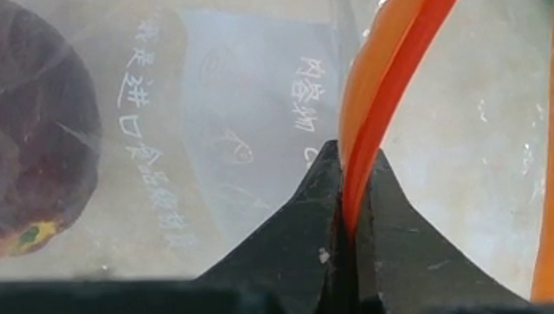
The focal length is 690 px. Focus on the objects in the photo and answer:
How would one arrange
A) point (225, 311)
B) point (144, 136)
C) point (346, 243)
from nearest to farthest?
point (225, 311) → point (346, 243) → point (144, 136)

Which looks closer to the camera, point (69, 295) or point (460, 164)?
point (69, 295)

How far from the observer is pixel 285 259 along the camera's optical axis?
0.087m

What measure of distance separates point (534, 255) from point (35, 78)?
259 millimetres

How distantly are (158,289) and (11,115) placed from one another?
0.866 feet

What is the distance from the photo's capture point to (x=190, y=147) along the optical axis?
308mm

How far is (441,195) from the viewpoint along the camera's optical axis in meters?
0.344

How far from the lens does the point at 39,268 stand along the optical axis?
29.2cm

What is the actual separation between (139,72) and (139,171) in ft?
0.138

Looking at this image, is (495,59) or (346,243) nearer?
(346,243)

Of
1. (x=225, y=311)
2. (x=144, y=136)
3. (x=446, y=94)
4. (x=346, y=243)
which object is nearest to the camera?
(x=225, y=311)

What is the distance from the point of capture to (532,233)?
361 mm

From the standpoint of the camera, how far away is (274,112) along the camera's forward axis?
31.8 cm

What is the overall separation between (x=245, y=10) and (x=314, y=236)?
0.233 meters

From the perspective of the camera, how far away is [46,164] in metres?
0.286

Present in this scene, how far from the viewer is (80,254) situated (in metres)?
0.297

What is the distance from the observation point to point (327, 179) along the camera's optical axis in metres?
0.121

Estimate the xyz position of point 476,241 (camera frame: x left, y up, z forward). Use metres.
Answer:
(-0.103, -0.043, 0.351)

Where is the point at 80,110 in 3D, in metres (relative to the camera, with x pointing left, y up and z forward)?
(0.080, 0.020, 0.294)

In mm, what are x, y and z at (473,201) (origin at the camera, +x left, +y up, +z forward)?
(-101, -23, 350)

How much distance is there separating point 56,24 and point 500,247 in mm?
240

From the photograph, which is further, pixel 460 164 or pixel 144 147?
pixel 460 164

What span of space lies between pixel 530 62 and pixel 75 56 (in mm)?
230
